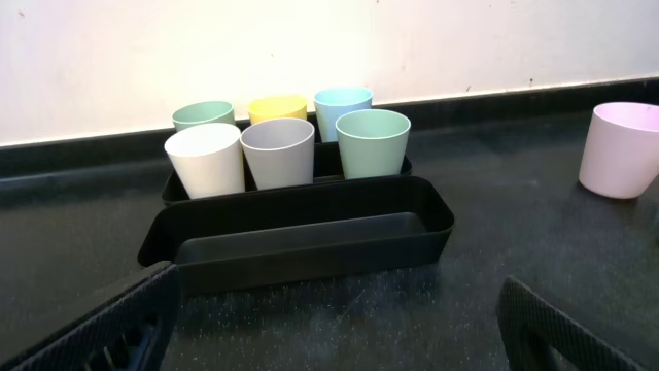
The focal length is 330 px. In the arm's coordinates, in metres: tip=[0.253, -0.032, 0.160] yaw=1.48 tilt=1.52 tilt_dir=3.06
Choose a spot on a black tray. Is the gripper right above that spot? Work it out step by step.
Black tray: at (284, 235)
Where the gripper would land: below the image
Offset right in the image ≈ -0.059 m
Offset up in the image ≈ 0.198 m
Image right, in the arm's axes = (cos(yaw), sin(yaw)) = (cos(1.48), sin(1.48)) = (0.091, 0.996)
Image up, in the arm's axes = (-sin(yaw), cos(yaw)) = (-0.996, 0.091)
Move = offset right * image right + offset up * image up = -0.059 * (0.091, 0.996) + 0.198 * (-0.996, 0.091) = (-0.203, -0.041) m
Target = tip + move = (0.253, -0.032) + (-0.203, -0.041) = (0.050, -0.073) m
Length of the move = sqrt((-0.203)^2 + (-0.041)^2) = 0.207 m
Lined up (within 0.02 m)? 0.207 >= 0.02, so no
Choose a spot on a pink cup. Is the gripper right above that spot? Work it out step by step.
Pink cup: at (619, 171)
Where the gripper would land: below the image
Offset right in the image ≈ 0.277 m
Offset up in the image ≈ 0.248 m
Image right, in the arm's axes = (cos(yaw), sin(yaw)) = (cos(1.48), sin(1.48)) = (0.091, 0.996)
Image up, in the arm's axes = (-sin(yaw), cos(yaw)) = (-0.996, 0.091)
Move = offset right * image right + offset up * image up = 0.277 * (0.091, 0.996) + 0.248 * (-0.996, 0.091) = (-0.222, 0.298) m
Target = tip + move = (0.253, -0.032) + (-0.222, 0.298) = (0.031, 0.266) m
Length of the move = sqrt((-0.222)^2 + 0.298^2) = 0.372 m
Lined up (within 0.02 m)? 0.372 >= 0.02, so no
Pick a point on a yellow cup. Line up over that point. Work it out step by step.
Yellow cup: at (289, 104)
Where the gripper would land: below the image
Offset right in the image ≈ -0.067 m
Offset up in the image ≈ 0.344 m
Image right, in the arm's axes = (cos(yaw), sin(yaw)) = (cos(1.48), sin(1.48)) = (0.091, 0.996)
Image up, in the arm's axes = (-sin(yaw), cos(yaw)) = (-0.996, 0.091)
Move = offset right * image right + offset up * image up = -0.067 * (0.091, 0.996) + 0.344 * (-0.996, 0.091) = (-0.349, -0.035) m
Target = tip + move = (0.253, -0.032) + (-0.349, -0.035) = (-0.096, -0.067) m
Length of the move = sqrt((-0.349)^2 + (-0.035)^2) = 0.351 m
Lined up before the move (within 0.02 m)? 0.351 >= 0.02, so no
